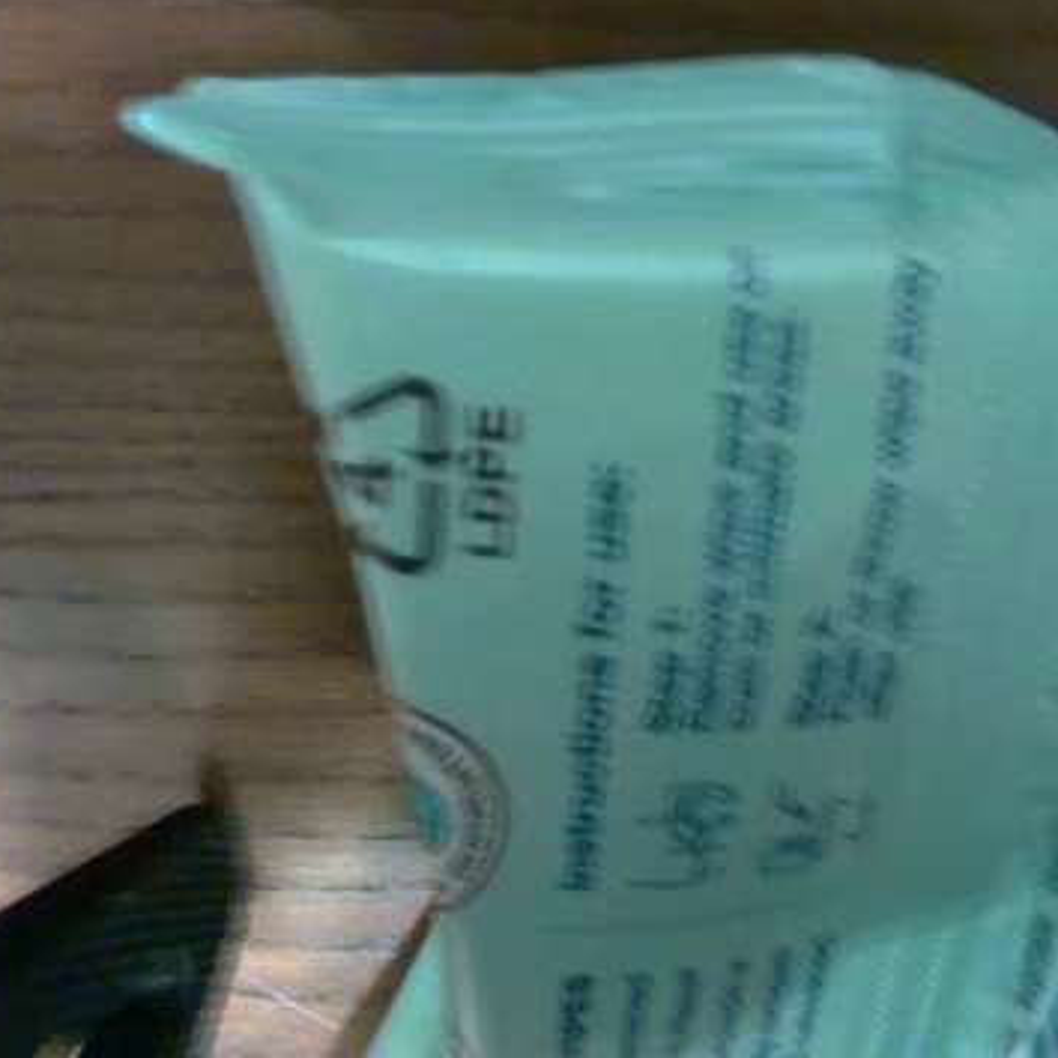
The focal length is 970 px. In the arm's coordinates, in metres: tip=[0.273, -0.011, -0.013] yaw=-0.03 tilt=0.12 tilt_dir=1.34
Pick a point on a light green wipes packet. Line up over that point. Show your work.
Light green wipes packet: pixel (880, 449)
Where the gripper would land: (628, 848)
Gap right in the image ≈ 0.011 m
Gap up in the image ≈ 0.050 m
Image right, in the arm's axes = (cos(yaw), sin(yaw)) = (cos(-0.03), sin(-0.03)) = (1.000, -0.030)
Image up, in the arm's axes = (-sin(yaw), cos(yaw)) = (0.030, 1.000)
Move = gap right × image right + gap up × image up = 0.011 × (1.000, -0.030) + 0.050 × (0.030, 1.000) = (0.012, 0.050) m
Target = tip + move = (0.273, -0.011) + (0.012, 0.050) = (0.285, 0.039) m
Distance to move = √(0.012² + 0.050²) = 0.051 m
Lined up to begin with (within 0.02 m)? 0.051 ≥ 0.02, so no
